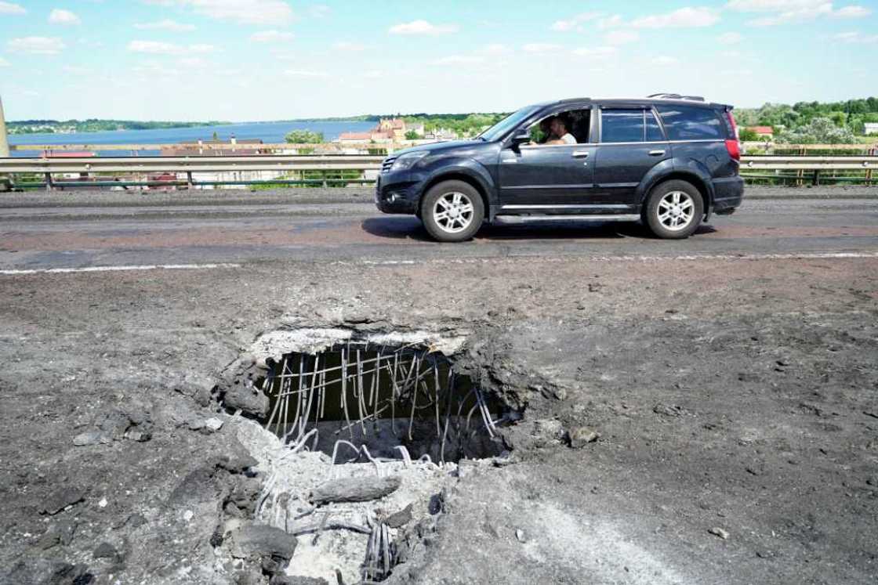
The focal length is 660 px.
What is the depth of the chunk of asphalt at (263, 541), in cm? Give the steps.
Endpoints: (230, 538), (297, 543)
Actual size ≈ 33.1 cm
Apparent size = sqrt((297 - 230)^2 + (543 - 538)^2) = 67 px
Distance = focal length * actual size / apparent size = 660 * 33.1 / 67 = 326.1 cm
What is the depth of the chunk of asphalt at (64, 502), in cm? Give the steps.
Endpoints: (39, 513), (84, 491)
Actual size ≈ 25.1 cm
Apparent size = sqrt((84 - 39)^2 + (513 - 491)^2) = 50 px
Distance = focal length * actual size / apparent size = 660 * 25.1 / 50 = 331.3 cm
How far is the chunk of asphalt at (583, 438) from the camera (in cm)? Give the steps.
Endpoints: (568, 438), (599, 433)
Actual size ≈ 19.9 cm
Apparent size = sqrt((599 - 568)^2 + (438 - 433)^2) = 31 px
Distance = focal length * actual size / apparent size = 660 * 19.9 / 31 = 423.7 cm
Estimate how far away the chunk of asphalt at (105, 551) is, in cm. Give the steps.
Endpoints: (92, 553), (119, 553)
Actual size ≈ 12.1 cm
Apparent size = 119 - 92 = 27 px
Distance = focal length * actual size / apparent size = 660 * 12.1 / 27 = 295.8 cm
